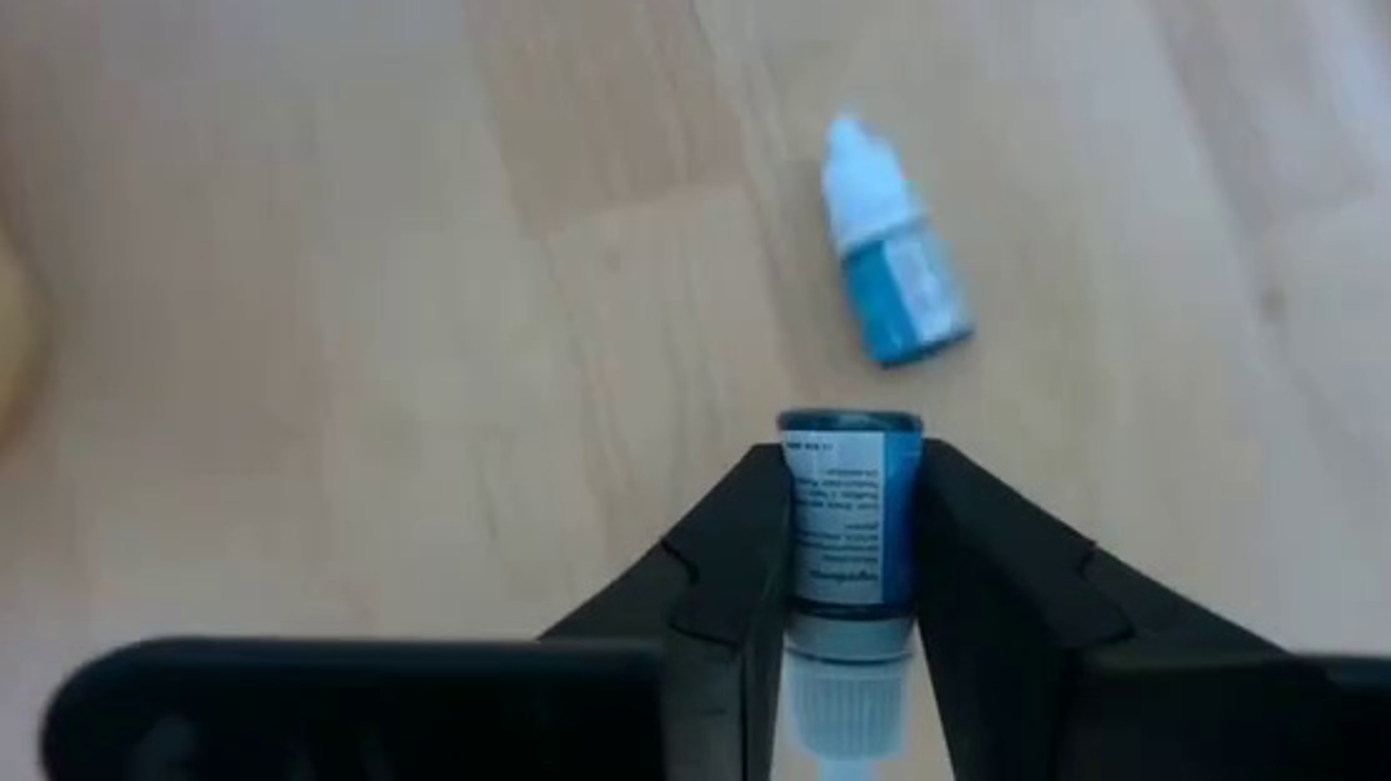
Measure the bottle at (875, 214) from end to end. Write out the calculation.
True size ~ 4.9 cm
Opposite edges: (841, 116), (925, 354)
Apparent size = sqrt((925 - 841)**2 + (354 - 116)**2) = 252 px
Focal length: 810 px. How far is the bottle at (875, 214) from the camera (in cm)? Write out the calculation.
Distance from the camera = focal length * true size / apparent size = 810 * 4.9 / 252 = 15.8 cm
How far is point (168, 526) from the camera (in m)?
0.15
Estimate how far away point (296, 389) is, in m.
0.15
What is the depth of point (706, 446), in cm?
15.7
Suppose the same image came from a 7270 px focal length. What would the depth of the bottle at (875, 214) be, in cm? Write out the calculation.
Distance from the camera = focal length * true size / apparent size = 7270 * 4.9 / 252 = 141.4 cm
